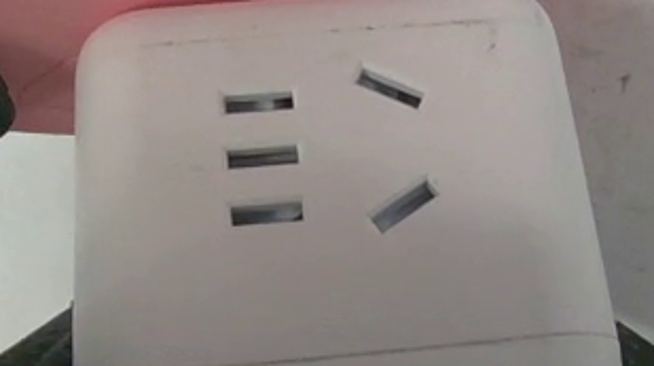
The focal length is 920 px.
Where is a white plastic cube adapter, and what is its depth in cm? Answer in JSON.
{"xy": [346, 254], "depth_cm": 9.3}
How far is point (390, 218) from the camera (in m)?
0.095
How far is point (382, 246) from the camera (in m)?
0.094
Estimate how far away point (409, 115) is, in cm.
10.0
